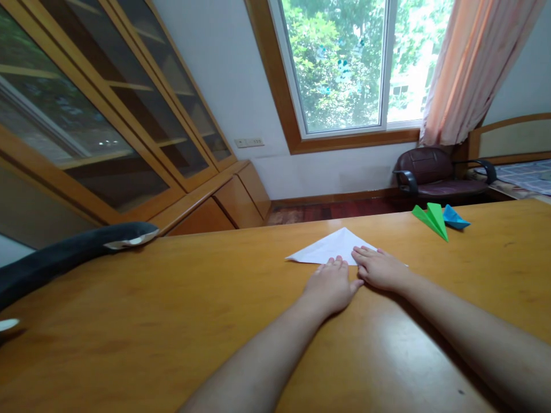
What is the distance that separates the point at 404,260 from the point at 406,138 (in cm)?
162.5

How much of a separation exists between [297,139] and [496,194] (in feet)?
5.385

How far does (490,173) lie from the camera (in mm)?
909

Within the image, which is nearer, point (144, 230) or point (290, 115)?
point (144, 230)

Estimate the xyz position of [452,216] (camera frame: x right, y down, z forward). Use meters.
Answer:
(0.507, 0.038, 0.406)

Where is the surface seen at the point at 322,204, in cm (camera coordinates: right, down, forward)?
(51.8, -3.2, 194.1)

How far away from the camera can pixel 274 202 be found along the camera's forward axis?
211.5 centimetres

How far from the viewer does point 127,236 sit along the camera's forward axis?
0.687 m

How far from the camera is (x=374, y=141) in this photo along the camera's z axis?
56.02 inches

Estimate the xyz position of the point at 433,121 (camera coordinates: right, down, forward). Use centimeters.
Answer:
(124.3, -90.9, 115.3)

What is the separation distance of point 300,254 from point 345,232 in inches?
6.07

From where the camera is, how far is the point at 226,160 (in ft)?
5.361

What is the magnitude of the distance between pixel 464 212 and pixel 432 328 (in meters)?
0.480

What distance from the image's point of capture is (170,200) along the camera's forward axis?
106.4 centimetres

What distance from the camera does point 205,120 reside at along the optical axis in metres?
1.561

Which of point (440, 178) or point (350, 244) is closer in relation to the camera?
point (350, 244)

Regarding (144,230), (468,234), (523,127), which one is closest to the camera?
(468,234)

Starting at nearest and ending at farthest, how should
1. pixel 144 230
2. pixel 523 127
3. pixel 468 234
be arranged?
pixel 468 234, pixel 144 230, pixel 523 127

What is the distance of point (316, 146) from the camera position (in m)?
1.548

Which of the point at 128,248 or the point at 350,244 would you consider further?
the point at 128,248

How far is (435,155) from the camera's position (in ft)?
4.185

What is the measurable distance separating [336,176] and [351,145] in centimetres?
41.0

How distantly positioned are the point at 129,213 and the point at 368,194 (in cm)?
185.2
